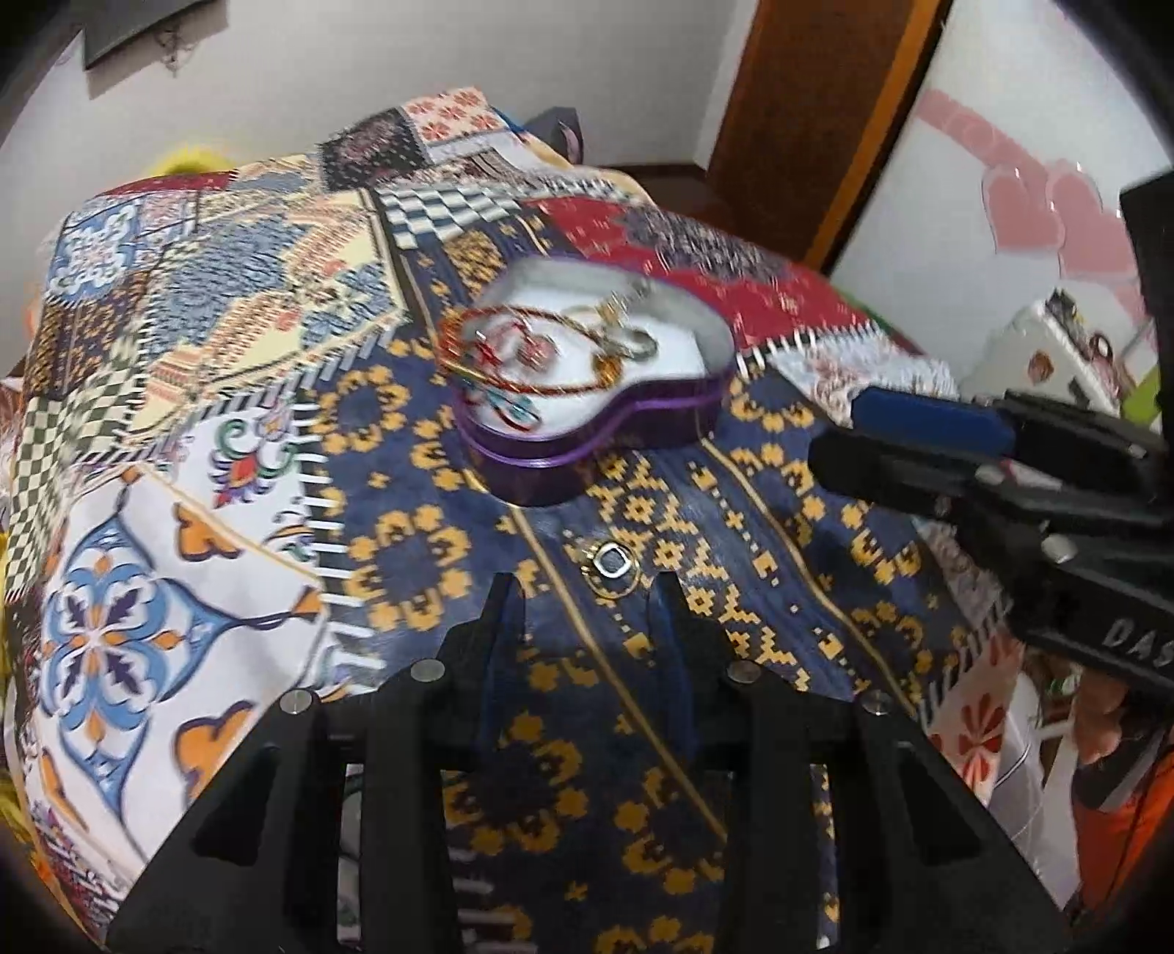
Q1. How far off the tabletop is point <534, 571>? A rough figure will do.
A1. It's 0.00 meters up.

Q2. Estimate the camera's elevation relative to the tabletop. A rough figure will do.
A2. It's 0.13 meters up.

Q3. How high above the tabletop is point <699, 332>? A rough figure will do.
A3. Its height is 0.02 meters.

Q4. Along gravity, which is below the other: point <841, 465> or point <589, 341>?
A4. It's point <589, 341>.

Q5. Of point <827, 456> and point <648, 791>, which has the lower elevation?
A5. Point <648, 791> is lower.

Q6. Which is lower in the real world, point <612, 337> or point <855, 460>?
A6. It's point <612, 337>.

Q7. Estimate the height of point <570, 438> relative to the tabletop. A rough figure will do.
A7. It's 0.03 meters up.

